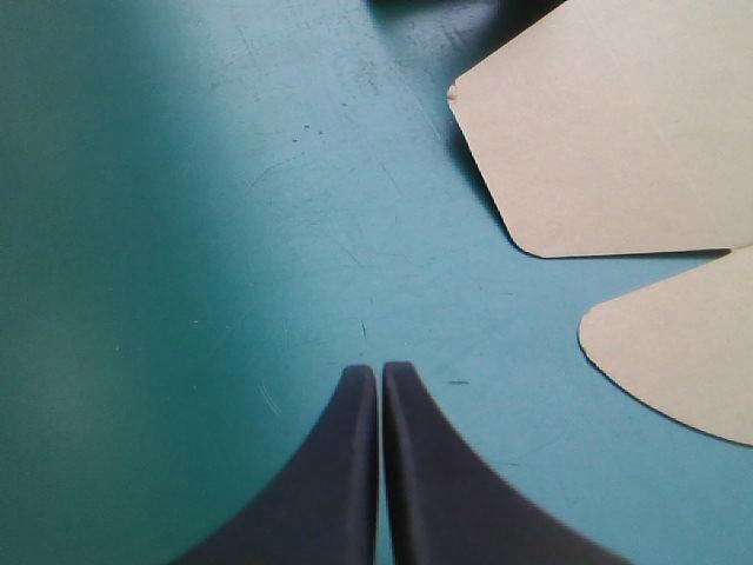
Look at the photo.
**Question:** Q: in the gripper's frame, how should the end effector translate to align with the box at (612, 131)? Tell me briefly.
**Answer:** Roughly 0.122 m right and 0.025 m up.

**Question:** How far does the hand have to reach forward to get level with the box at (612, 131)? Tell me briefly.
**Answer:** That'd be 0.198 m.

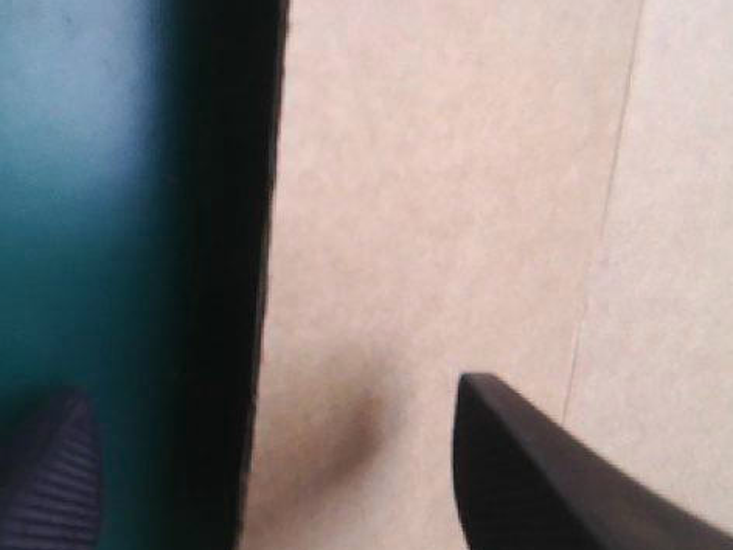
**Question:** Q: in the gripper's frame, how should the end effector translate to align with the board at (444, 212)? Tell me briefly.
**Answer:** Roughly 0.030 m right and 0.027 m up.

**Question:** How far does the hand have to reach forward to get level with the board at (444, 212)? Tell me briefly.
**Answer:** That'd be 0.028 m.

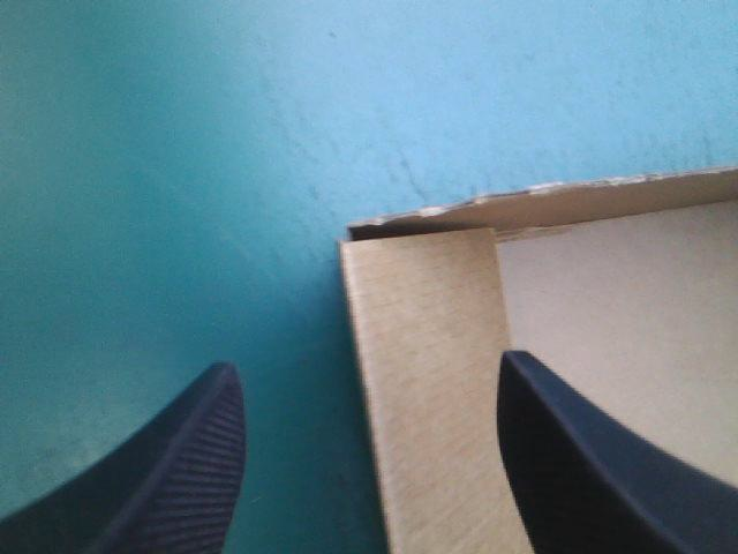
**Question:** Q: in the gripper's frame, how should the end effector translate to align with the teal-green cover at (173, 173)? Tell me briefly.
**Answer:** Roughly 0.095 m left and 0.006 m up.

**Question:** How far does the hand have to reach forward to get level with the teal-green cover at (173, 173)? Tell me briefly.
**Answer:** That'd be 0.178 m.

